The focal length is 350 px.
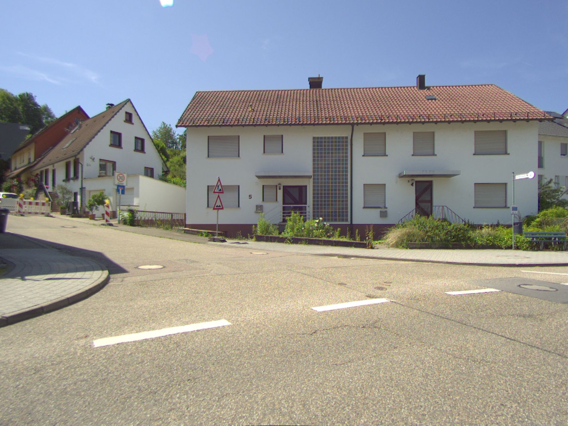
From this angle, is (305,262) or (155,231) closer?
(305,262)

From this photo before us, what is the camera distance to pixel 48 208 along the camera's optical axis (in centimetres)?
2598

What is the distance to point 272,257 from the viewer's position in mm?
11175

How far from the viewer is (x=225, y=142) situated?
65.4ft

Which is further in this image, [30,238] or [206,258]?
[30,238]

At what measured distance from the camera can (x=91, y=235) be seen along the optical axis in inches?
580

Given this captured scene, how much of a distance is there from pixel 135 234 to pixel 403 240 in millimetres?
12459

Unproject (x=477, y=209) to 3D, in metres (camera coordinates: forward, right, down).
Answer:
(19.09, 10.52, -0.19)

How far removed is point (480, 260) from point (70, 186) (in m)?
30.2

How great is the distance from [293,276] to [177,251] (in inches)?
217

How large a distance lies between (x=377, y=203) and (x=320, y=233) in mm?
4143

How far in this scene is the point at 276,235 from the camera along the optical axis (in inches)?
671

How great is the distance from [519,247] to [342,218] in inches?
325

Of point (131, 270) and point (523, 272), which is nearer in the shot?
point (131, 270)

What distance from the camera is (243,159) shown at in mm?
19809

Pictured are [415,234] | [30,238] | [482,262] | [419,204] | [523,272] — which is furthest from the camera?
[419,204]

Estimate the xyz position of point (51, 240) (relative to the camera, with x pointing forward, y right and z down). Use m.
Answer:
(12.56, -8.40, 0.97)

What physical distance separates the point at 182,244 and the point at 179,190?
1498 cm

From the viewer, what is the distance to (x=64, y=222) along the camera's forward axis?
20105mm

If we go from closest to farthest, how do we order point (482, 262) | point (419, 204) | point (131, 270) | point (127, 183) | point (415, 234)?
1. point (131, 270)
2. point (482, 262)
3. point (415, 234)
4. point (419, 204)
5. point (127, 183)

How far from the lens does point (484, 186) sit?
19277 mm

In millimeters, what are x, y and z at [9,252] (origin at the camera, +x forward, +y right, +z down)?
(9231, -7311, 1002)

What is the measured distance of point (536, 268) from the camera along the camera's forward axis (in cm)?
1045
